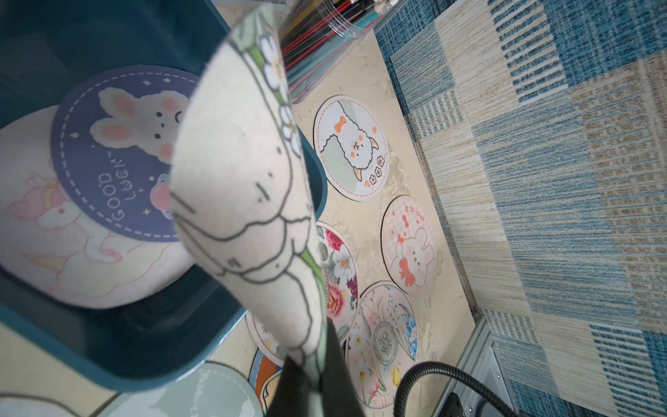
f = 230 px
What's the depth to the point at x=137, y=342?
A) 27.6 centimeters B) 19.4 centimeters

B

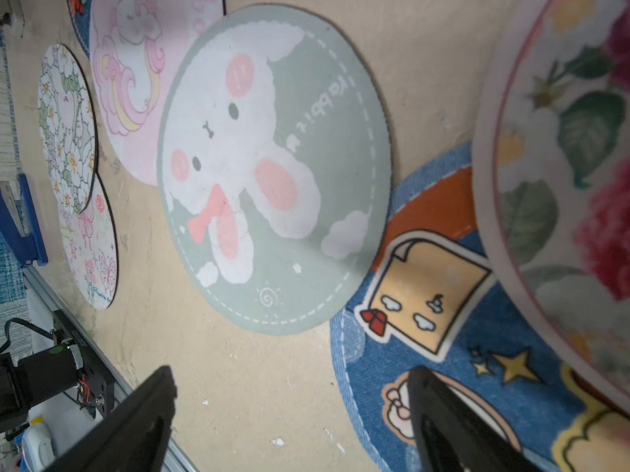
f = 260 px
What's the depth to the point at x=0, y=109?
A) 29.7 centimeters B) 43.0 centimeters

B

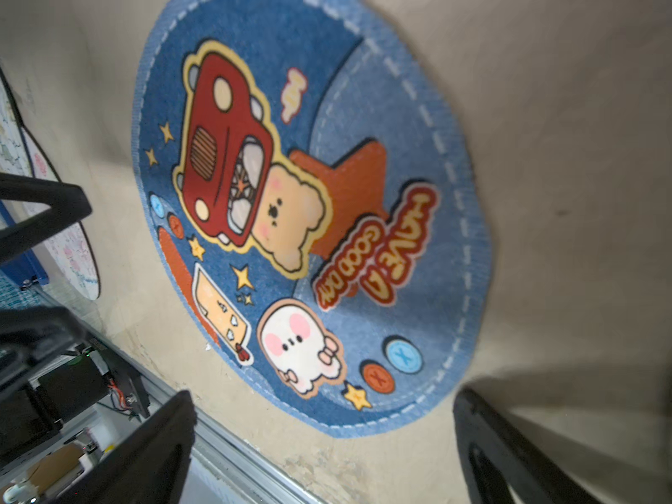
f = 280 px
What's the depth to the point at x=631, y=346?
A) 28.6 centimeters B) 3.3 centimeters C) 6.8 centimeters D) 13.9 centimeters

C

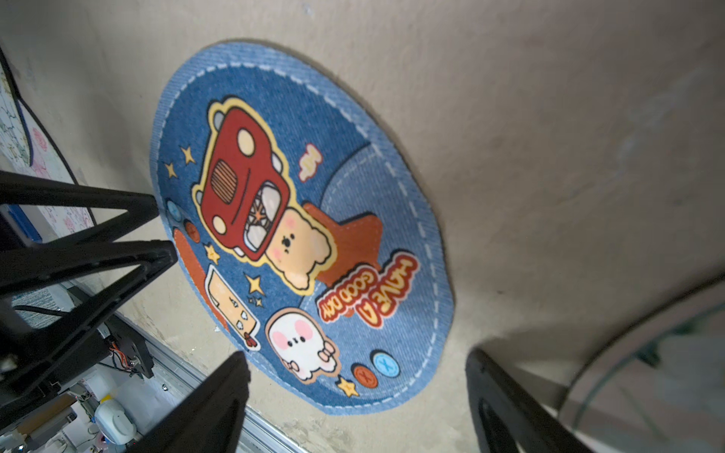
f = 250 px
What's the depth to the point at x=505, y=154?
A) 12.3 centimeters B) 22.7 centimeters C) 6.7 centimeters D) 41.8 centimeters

C

